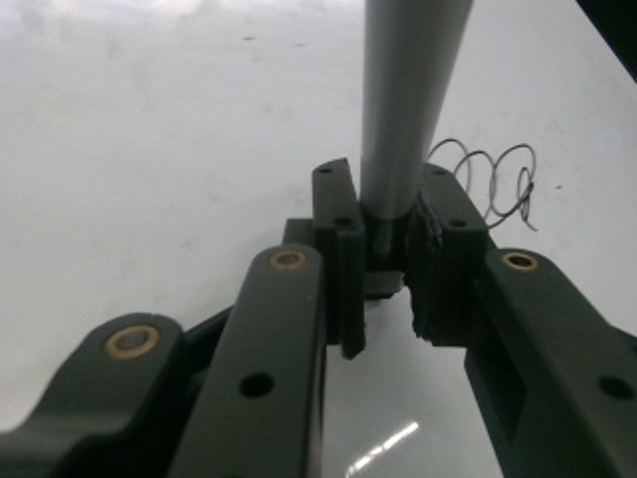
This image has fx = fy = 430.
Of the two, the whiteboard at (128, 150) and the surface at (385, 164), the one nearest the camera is the surface at (385, 164).
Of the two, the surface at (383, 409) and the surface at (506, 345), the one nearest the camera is the surface at (506, 345).
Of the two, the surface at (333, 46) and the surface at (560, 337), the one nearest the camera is the surface at (560, 337).
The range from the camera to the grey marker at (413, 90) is 6.6 centimeters.
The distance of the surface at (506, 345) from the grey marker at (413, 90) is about 4.3 centimeters.
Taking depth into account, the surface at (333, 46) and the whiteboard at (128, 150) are 8.2 centimeters apart.
